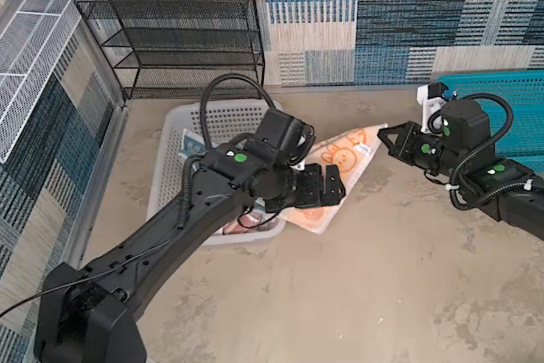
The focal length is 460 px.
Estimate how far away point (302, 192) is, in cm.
71.9
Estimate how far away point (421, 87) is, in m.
0.81
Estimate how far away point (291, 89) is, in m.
1.26
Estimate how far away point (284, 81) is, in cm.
124.9
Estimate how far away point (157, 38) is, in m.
1.13
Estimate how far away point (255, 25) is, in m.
1.06
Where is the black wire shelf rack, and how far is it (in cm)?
(193, 33), 113.0 cm
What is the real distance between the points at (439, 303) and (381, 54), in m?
0.62
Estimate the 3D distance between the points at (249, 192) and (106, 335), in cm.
22.4
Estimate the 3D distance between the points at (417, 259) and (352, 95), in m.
0.49
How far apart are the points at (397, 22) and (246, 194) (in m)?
0.70
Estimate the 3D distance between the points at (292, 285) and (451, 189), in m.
0.40
